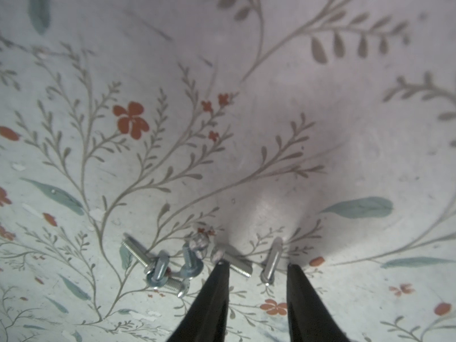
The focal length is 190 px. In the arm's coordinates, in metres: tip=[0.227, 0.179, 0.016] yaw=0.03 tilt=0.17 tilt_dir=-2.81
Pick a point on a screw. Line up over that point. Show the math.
Screw: at (267, 274)
Going straight down, the gripper lands at: (260, 263)
Error right in the picture ≈ 0.005 m
Error up in the picture ≈ -0.002 m
Picture right, in the arm's axes = (cos(yaw), sin(yaw)) = (cos(0.03), sin(0.03)) = (1.000, 0.030)
Picture up, in the arm's axes = (-sin(yaw), cos(yaw)) = (-0.030, 1.000)
Move = error right · picture right + error up · picture up = 0.005 · (1.000, 0.030) + (-0.002) · (-0.030, 1.000) = (0.005, -0.002) m
New position = tip + move = (0.227, 0.179) + (0.005, -0.002) = (0.232, 0.177) m
Length of the move = √(0.005² + (-0.002)²) = 0.005 m
Already lined up (within 0.02 m)? 0.005 < 0.02, so yes
